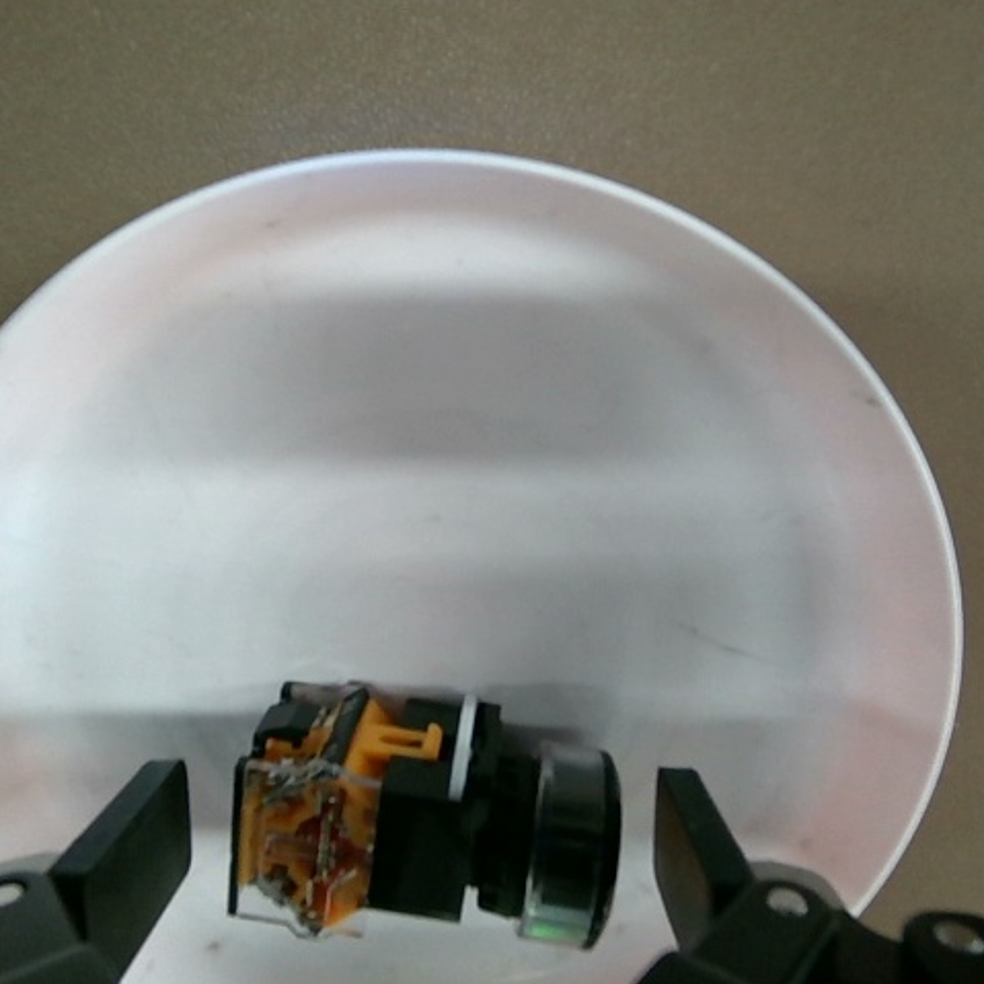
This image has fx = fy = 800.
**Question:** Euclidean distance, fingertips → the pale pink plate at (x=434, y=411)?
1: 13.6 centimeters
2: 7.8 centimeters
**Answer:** 2

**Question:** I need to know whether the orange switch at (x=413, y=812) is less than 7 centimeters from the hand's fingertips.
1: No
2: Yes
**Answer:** 2

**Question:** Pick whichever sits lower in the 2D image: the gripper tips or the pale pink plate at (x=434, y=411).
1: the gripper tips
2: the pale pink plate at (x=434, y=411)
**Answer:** 1

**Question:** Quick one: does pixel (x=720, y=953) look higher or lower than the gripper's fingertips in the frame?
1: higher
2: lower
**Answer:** 2

